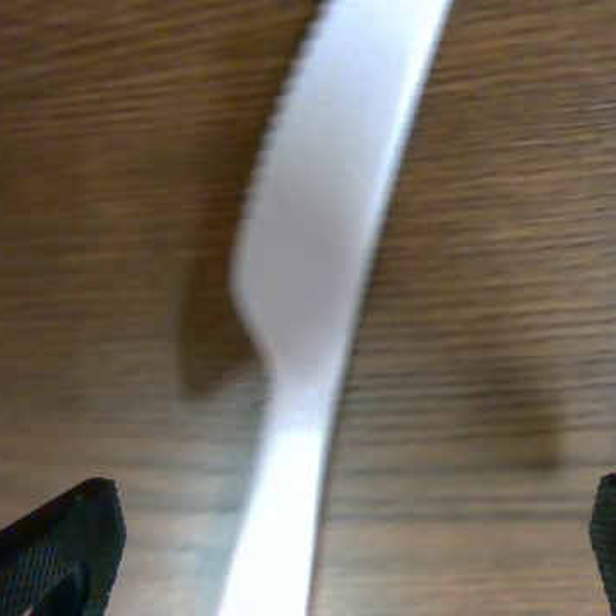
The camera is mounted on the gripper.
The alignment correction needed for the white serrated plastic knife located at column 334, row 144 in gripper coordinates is 0.4cm to the left and 5.6cm up.
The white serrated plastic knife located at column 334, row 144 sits 6.2cm from the gripper's fingertips.
